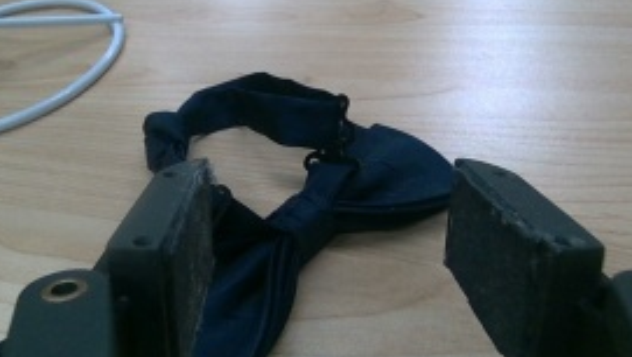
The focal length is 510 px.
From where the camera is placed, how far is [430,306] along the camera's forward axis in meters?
0.149

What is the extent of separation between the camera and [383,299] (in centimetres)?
15.2

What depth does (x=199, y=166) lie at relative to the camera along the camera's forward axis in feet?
0.330

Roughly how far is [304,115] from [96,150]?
94 mm

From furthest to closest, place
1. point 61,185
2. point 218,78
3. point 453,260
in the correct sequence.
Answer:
point 218,78 → point 61,185 → point 453,260

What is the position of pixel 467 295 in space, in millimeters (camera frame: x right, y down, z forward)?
(28, 22, 97)

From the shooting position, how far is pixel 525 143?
19.4cm

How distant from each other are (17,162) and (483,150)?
190 mm

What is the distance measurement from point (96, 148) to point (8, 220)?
4.5cm

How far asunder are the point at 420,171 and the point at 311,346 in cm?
6.9

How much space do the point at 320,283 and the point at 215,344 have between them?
3.7 centimetres

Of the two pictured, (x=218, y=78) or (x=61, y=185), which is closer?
(x=61, y=185)

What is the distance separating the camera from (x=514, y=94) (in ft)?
0.703

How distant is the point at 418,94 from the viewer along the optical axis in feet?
0.717

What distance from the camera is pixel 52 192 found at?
0.194 metres

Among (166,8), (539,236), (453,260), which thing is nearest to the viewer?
(539,236)

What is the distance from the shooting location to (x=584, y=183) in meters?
0.178

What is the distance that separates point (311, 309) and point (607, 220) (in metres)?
0.099

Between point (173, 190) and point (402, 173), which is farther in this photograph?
point (402, 173)

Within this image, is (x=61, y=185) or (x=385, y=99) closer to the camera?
(x=61, y=185)

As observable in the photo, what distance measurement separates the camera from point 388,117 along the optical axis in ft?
0.687

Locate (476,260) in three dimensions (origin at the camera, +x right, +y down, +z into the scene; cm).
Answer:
(2.8, 1.4, 9.2)

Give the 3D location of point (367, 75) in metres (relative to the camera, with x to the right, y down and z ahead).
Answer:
(0.023, -0.047, 0.232)
